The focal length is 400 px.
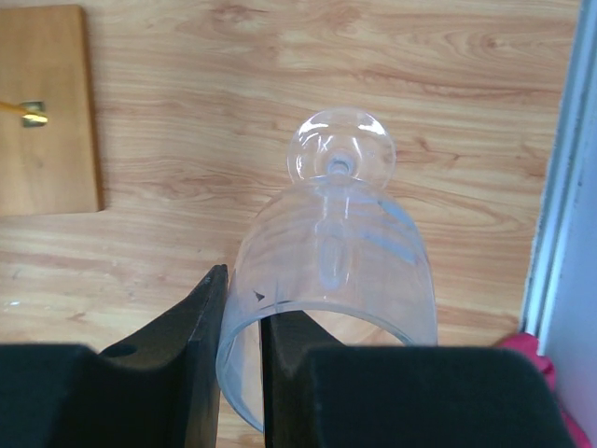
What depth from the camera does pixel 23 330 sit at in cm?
43.7

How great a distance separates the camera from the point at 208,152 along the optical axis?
0.428 metres

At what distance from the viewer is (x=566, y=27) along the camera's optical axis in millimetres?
442

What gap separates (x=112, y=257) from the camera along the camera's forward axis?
434mm

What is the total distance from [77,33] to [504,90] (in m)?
0.448

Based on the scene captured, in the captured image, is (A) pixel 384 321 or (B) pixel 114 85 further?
(B) pixel 114 85

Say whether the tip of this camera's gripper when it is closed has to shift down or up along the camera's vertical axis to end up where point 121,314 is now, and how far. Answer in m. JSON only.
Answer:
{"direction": "down", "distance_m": 0.085}

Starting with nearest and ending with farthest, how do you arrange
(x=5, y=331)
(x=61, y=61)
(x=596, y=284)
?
(x=61, y=61) < (x=5, y=331) < (x=596, y=284)

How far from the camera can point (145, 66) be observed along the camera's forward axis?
1.350 feet

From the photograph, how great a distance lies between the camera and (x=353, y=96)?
0.433 m

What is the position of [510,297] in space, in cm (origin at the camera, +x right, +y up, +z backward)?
(23.8, -8.2, -47.5)

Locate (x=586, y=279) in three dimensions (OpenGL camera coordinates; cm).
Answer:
(32.2, -6.2, -48.1)

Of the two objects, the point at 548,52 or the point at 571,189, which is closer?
the point at 548,52

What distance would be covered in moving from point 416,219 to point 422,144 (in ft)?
0.269

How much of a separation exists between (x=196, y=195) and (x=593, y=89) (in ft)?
1.497

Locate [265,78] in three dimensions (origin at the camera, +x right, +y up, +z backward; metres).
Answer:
(-0.036, 0.154, -0.423)

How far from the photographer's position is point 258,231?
12.7 cm

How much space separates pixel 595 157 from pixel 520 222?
0.396ft

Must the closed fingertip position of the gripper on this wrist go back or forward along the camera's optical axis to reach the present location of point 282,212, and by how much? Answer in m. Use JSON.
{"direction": "back", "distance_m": 0.018}

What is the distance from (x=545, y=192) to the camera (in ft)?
1.521

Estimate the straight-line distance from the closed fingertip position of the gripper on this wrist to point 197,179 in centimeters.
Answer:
30.5

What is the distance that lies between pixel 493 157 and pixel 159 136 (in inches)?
14.26

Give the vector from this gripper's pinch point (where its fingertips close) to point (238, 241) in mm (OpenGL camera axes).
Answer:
(-47, 0, -296)

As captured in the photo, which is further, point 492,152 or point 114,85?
point 492,152

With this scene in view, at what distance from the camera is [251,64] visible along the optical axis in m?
0.420

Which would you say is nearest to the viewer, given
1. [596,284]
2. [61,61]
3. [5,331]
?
[61,61]

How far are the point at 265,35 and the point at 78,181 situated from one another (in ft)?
0.821
